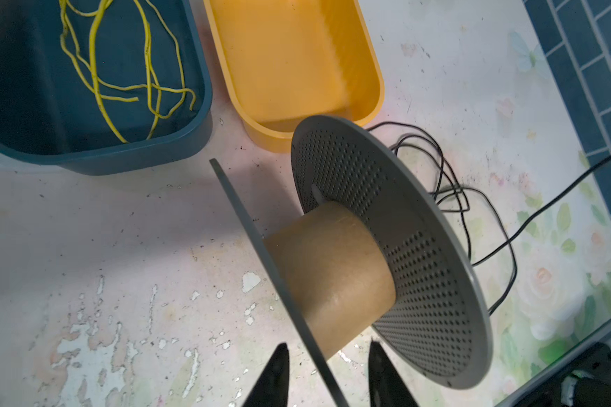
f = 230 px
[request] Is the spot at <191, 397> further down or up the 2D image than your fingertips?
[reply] down
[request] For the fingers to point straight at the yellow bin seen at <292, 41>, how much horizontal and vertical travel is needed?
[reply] left: 41 millimeters / up: 143 millimeters
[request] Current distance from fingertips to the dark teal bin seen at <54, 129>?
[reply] 318 millimeters
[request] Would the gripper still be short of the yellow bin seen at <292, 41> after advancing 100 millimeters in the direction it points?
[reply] yep
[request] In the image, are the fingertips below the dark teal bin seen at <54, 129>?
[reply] yep
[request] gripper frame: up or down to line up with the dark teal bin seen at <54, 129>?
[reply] up
